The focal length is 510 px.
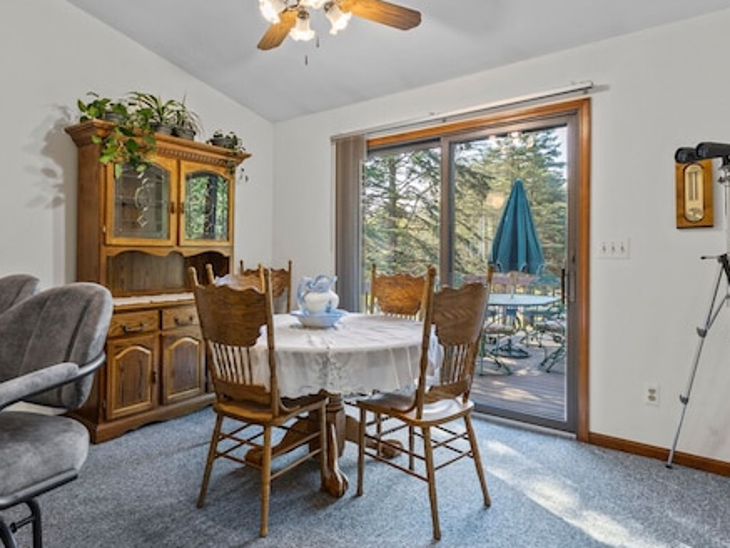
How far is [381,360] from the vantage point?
6.82 ft

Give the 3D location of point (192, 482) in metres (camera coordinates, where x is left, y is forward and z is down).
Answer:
(0.84, 2.43, 1.01)

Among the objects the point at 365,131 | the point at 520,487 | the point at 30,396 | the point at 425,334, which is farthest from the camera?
the point at 365,131

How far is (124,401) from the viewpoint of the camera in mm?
2970

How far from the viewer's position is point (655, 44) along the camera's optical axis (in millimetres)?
2810

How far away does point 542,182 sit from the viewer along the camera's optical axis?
3.32m

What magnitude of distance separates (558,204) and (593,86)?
70 centimetres

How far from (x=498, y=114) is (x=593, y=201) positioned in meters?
0.81

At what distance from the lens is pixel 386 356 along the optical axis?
208cm

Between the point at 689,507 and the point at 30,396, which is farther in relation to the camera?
the point at 689,507

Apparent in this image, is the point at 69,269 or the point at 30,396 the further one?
the point at 69,269

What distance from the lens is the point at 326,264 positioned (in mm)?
4178

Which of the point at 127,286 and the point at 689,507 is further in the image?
the point at 127,286

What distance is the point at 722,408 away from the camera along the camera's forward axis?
8.84 feet

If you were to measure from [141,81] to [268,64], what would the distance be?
0.93m

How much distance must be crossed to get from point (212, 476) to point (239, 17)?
104 inches

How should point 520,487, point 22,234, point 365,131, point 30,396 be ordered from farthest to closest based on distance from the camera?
point 365,131 > point 22,234 > point 520,487 > point 30,396

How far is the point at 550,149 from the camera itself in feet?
10.8

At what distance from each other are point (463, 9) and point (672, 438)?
253 cm

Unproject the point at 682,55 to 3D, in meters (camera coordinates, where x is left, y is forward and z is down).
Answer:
(-1.62, 2.75, -1.12)

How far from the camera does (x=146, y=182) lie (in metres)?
3.25

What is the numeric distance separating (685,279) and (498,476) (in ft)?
4.57

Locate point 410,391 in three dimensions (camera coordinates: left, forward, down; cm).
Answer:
(-20, 236, 54)
